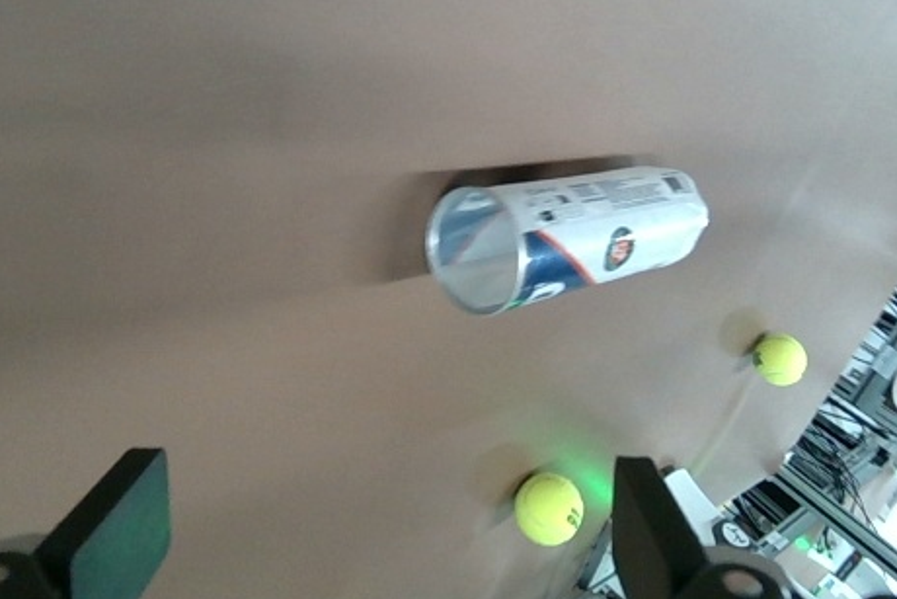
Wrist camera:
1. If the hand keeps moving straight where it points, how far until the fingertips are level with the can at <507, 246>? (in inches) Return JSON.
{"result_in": 10.1}
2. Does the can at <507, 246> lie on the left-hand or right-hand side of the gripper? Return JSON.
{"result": "right"}
